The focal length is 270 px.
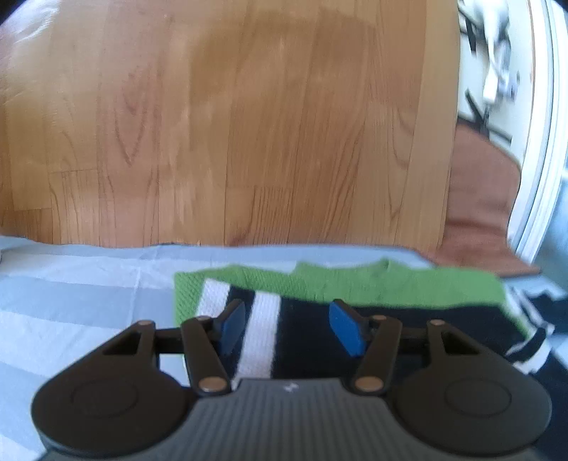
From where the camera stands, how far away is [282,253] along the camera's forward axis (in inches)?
13.24

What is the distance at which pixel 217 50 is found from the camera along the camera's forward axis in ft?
0.788

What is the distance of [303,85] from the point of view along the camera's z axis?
0.934ft

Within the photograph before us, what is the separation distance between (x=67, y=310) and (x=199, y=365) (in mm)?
207

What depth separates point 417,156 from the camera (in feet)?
1.166

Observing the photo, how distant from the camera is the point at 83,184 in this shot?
26.1cm

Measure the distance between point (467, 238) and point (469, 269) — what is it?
0.158 m

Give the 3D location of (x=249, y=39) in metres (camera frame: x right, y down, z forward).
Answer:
(-0.048, -0.239, 0.242)

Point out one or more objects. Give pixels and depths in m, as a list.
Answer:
- wooden floor (249,124): 0.292 m
- small knitted sweater (341,287): 0.245 m
- brown cushion (479,199): 0.419 m
- cloth (78,284): 0.206 m

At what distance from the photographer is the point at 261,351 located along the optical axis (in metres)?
0.173

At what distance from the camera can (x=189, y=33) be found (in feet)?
0.719

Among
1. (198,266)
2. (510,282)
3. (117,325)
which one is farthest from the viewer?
(510,282)

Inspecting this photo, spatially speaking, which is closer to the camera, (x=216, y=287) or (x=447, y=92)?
(x=216, y=287)

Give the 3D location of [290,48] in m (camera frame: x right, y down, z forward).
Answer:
(0.002, -0.236, 0.259)

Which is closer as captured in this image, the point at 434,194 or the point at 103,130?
the point at 103,130

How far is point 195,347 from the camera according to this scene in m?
0.075

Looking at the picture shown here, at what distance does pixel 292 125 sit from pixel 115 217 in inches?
10.08

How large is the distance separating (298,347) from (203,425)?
0.471 feet
